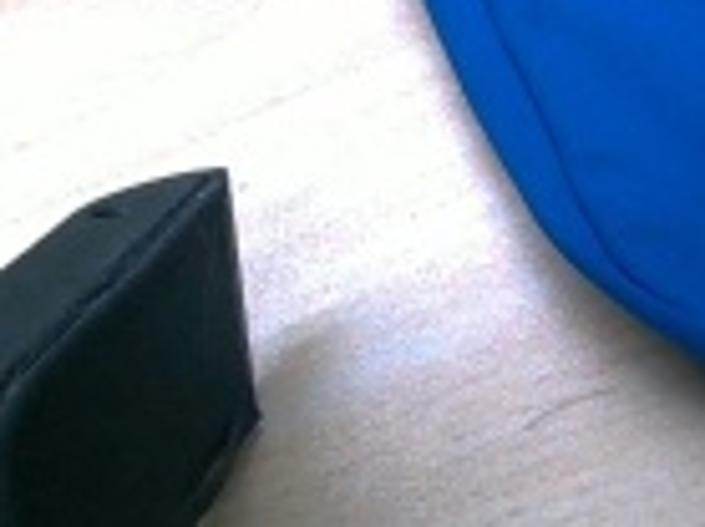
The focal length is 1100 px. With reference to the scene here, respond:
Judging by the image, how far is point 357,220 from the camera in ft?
0.373

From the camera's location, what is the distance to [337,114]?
119 mm

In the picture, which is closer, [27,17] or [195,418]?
[195,418]

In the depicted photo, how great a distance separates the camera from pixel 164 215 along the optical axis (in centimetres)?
8.6

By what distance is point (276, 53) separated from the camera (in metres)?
0.124

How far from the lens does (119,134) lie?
0.406 ft

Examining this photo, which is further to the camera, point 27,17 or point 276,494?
point 27,17

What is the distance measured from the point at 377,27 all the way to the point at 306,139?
0.049 feet

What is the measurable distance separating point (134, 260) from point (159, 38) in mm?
54

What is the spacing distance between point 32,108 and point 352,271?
4.1 cm

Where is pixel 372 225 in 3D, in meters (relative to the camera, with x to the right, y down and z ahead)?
(0.002, -0.004, 0.113)

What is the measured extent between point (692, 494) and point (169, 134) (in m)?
0.065

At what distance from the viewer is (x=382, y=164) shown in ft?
0.380

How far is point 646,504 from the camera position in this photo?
0.318 ft

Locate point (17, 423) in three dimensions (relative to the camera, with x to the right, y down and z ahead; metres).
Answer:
(-0.018, 0.009, 0.069)

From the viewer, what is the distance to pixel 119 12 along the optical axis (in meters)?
0.130

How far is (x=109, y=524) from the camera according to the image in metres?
0.077

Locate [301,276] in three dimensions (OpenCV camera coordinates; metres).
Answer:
(-0.004, 0.001, 0.113)

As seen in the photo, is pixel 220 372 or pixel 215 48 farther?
pixel 215 48

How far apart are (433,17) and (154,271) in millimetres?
45
